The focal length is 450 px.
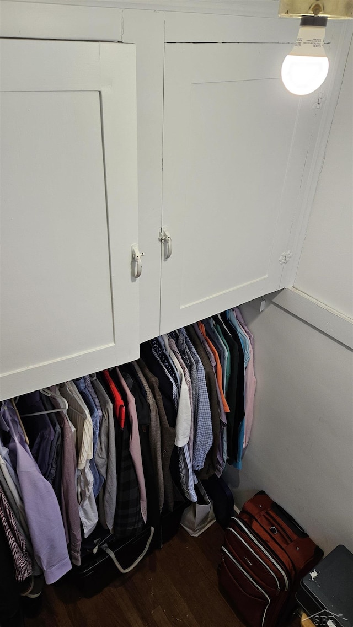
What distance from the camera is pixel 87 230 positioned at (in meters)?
0.97

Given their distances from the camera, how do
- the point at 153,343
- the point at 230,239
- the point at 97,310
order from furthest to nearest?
the point at 153,343
the point at 230,239
the point at 97,310

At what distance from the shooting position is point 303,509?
1.84m

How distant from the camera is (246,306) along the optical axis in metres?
1.79

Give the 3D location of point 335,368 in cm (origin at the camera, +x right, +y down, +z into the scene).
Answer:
(53, 19, 152)

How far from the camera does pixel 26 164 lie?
833 mm

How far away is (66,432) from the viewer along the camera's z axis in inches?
52.0

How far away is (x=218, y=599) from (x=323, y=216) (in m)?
1.63

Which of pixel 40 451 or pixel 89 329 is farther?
pixel 40 451

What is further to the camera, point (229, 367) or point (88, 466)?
point (229, 367)

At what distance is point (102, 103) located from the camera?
86 cm

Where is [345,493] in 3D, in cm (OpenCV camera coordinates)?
(60, 64, 162)

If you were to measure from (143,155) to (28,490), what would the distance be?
951 mm

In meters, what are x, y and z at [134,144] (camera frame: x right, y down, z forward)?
(-0.09, -0.35, 0.94)

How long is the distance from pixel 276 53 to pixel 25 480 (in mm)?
1291

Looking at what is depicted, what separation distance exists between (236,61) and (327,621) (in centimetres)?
168

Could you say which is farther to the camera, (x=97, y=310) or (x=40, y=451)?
(x=40, y=451)

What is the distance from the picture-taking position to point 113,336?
115 cm

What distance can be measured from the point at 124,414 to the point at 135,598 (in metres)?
1.02

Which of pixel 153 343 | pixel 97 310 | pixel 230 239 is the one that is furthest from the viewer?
pixel 153 343

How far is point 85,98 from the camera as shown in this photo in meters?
0.84

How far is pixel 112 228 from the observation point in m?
1.00

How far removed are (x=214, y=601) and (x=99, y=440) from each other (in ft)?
3.41
